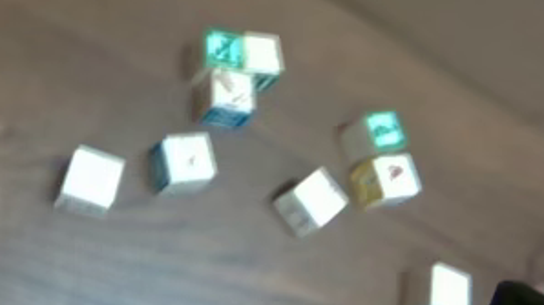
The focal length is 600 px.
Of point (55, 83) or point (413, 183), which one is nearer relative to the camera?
point (55, 83)

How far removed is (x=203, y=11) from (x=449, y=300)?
0.913ft

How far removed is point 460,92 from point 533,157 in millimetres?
89

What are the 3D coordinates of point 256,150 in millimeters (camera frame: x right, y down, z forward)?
(-13, -2, 449)

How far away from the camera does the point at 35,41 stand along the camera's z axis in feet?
1.29

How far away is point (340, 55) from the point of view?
53.1cm

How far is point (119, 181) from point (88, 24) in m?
0.12

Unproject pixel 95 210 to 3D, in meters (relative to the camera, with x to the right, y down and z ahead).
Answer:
(-0.109, 0.036, 0.357)

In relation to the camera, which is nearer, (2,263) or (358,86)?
(2,263)

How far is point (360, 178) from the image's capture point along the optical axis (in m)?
0.47

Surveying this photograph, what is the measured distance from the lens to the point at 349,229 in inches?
18.25

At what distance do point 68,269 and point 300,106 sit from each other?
0.23 meters

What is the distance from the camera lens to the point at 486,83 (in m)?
0.58

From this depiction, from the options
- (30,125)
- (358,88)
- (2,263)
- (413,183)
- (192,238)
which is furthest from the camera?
(358,88)

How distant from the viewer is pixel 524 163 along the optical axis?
0.59 metres

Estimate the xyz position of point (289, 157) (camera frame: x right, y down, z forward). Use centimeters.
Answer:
(1.1, 0.4, 46.1)

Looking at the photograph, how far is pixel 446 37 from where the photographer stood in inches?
21.70

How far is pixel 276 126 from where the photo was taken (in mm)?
466

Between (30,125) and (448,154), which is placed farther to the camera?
(448,154)

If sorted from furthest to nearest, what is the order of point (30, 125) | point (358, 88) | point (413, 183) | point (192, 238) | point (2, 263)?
point (358, 88), point (413, 183), point (192, 238), point (30, 125), point (2, 263)

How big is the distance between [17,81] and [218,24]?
0.17 meters

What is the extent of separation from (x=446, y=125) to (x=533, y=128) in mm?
108

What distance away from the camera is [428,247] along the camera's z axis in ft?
1.62
